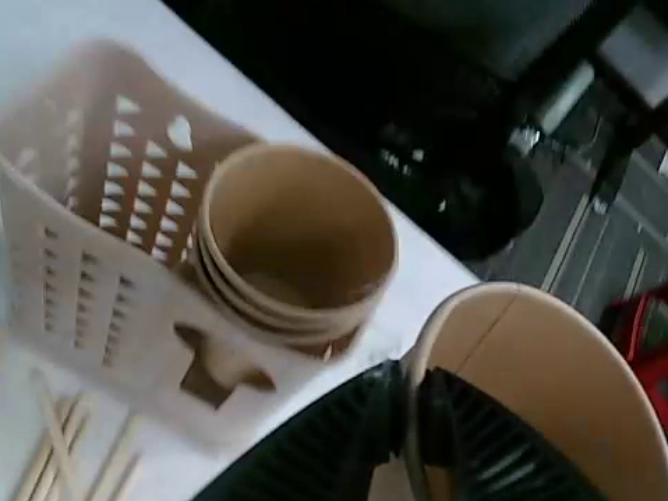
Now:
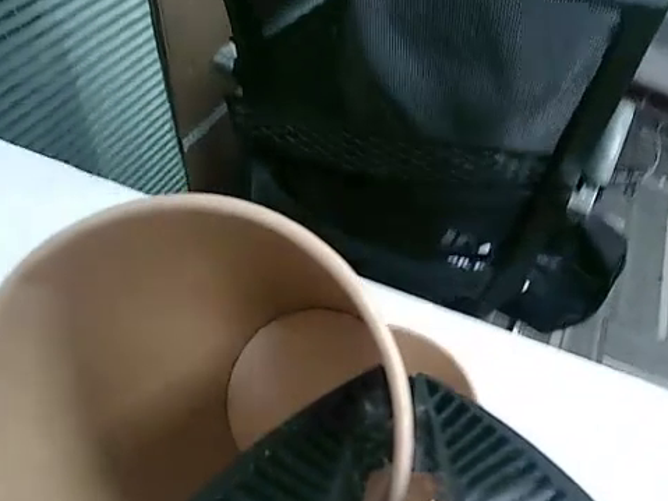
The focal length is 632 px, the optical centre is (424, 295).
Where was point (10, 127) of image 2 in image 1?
out of view
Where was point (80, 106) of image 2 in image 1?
out of view
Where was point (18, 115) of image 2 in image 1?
out of view
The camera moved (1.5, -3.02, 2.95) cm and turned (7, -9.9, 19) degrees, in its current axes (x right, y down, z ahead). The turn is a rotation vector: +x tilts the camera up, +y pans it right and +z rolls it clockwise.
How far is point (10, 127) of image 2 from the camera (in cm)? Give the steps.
In image 1: out of view, so can't triangulate
Depth: about 79.4 cm
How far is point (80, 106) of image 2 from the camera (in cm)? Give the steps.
In image 1: out of view, so can't triangulate
Depth: about 88.3 cm
